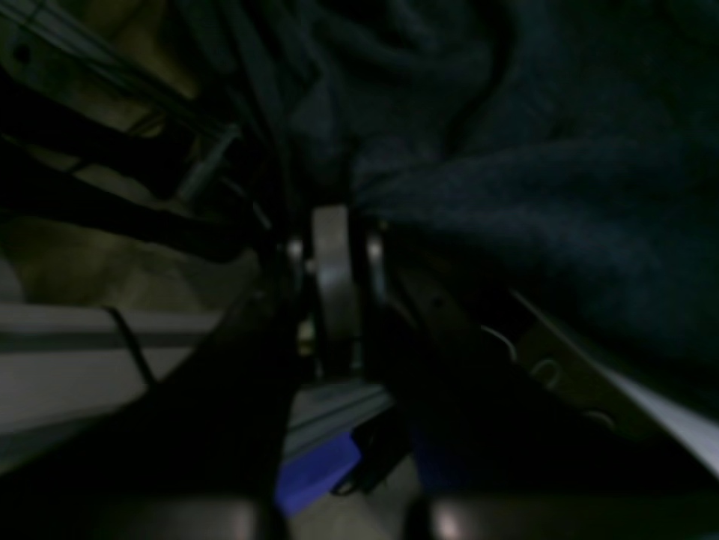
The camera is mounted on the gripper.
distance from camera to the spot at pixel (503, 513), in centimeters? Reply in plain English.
From the viewpoint of this photo, the spot at pixel (503, 513) is 3.6 cm away.

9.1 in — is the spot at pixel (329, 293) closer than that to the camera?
yes

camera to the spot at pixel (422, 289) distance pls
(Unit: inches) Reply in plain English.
From the lens, the spot at pixel (422, 289) is about 3.2 in away.

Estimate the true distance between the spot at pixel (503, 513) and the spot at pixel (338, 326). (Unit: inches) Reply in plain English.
The spot at pixel (338, 326) lies at a distance from the spot at pixel (503, 513) of about 2.5 in.

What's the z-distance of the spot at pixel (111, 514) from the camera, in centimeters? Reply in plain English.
The distance from the camera to the spot at pixel (111, 514) is 3.4 cm.

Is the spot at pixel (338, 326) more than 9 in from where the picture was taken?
no

